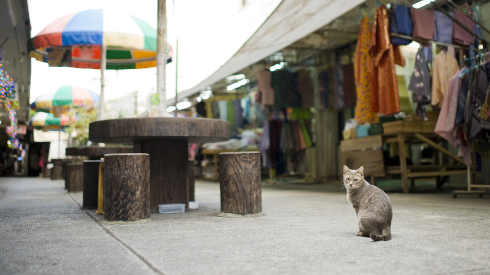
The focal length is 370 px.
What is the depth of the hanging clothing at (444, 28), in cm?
432.4
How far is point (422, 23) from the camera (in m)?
4.17
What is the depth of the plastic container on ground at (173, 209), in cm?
277.5
